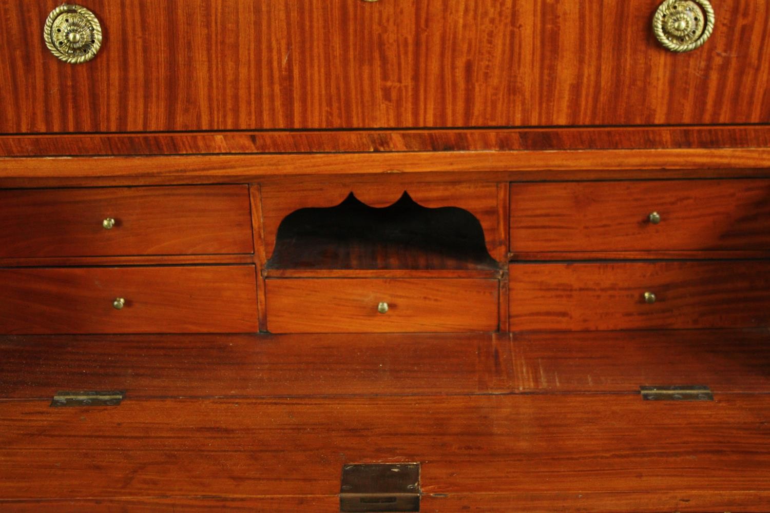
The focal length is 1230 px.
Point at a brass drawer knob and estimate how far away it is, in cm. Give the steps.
Position in the image: (72, 34)
Opposite edges: (55, 8), (92, 58)
Span in pixels = sqrt((92 - 55)^2 + (58 - 8)^2) = 62 px
Real span: about 5.5 cm
Distance = focal length * real span / span in pixels = 1230 * 5.5 / 62 = 109.1 cm
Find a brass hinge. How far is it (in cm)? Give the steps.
Position in the image: (88, 398)
Opposite edges: (51, 401), (122, 397)
Span in pixels = sqrt((122 - 51)^2 + (401 - 397)^2) = 71 px
Real span: about 6.9 cm
Distance = focal length * real span / span in pixels = 1230 * 6.9 / 71 = 119.5 cm
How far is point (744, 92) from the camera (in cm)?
109.8
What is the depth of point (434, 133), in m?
1.113
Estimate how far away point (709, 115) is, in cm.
110.6
